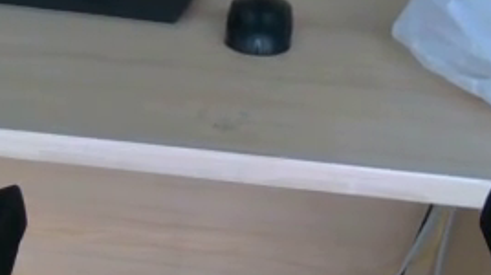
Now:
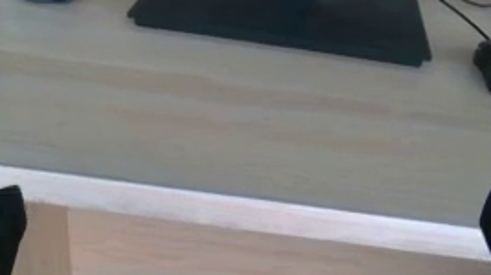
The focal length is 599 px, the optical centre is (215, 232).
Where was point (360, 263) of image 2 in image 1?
[248, 233]
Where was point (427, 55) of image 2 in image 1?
[184, 13]
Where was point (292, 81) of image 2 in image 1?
[38, 35]
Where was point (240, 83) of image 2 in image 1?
out of view
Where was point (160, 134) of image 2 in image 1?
out of view
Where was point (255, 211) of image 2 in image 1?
out of view
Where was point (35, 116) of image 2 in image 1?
out of view
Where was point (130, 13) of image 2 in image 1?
out of view
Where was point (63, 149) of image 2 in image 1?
out of view
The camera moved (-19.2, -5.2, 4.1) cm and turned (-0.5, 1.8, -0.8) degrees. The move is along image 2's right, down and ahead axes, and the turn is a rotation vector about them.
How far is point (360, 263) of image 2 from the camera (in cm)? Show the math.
Same point in image 1: (248, 233)
Lens distortion: small
Without the rotation = (248, 233) rotated by (0.5, -1.8, 0.8) degrees = (229, 228)
Parallax in x = 229 − 360 = -131 px
Pixels from centre = 229 − 215 = 14 px
Depth = (focal length × move right − pixels from centre × move ahead) / parallax = (599 × (-19.2) − 14 × 4.1) / (-131) = (-11500.8 − 57.4) / (-131) = -11558.2 / (-131) = 88.2 cm
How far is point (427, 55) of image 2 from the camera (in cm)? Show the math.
Same point in image 1: (184, 13)
Lens distortion: small
Without the rotation = (184, 13) rotated by (0.5, -1.8, 0.8) degrees = (168, 6)
Parallax in x = 168 − 427 = -259 px
Pixels from centre = 168 − 215 = -47 px
Depth = (focal length × move right − pixels from centre × move ahead) / parallax = (599 × (-19.2) − (-47) × 4.1) / (-259) = (-11500.8 − (-192.7)) / (-259) = -11308.1 / (-259) = 43.7 cm
